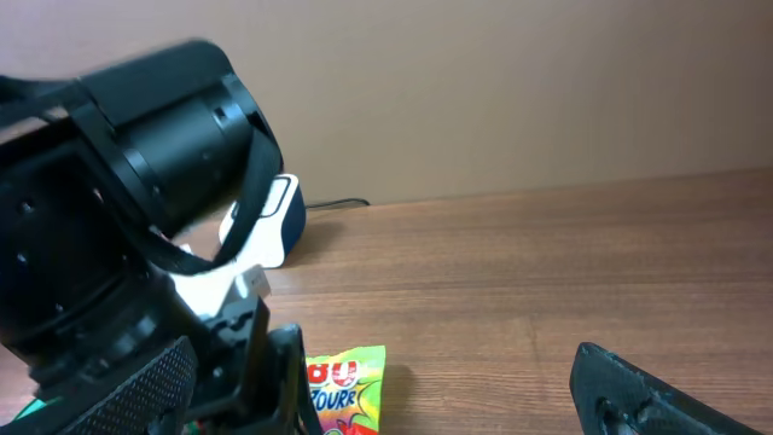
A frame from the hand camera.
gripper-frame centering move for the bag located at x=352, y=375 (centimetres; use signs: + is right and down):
-2.5, 16.5
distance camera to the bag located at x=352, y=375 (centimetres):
30.0
